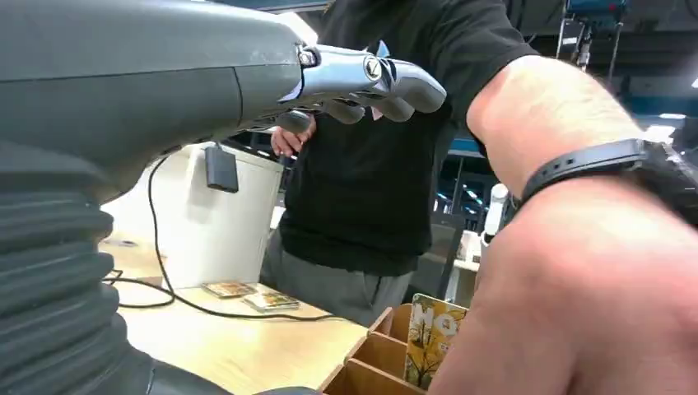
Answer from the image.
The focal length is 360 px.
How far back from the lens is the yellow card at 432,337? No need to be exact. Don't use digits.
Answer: seventeen centimetres
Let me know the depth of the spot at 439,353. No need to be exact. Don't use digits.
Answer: sixteen centimetres
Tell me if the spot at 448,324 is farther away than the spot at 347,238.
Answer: no
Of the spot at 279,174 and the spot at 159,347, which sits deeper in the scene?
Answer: the spot at 279,174
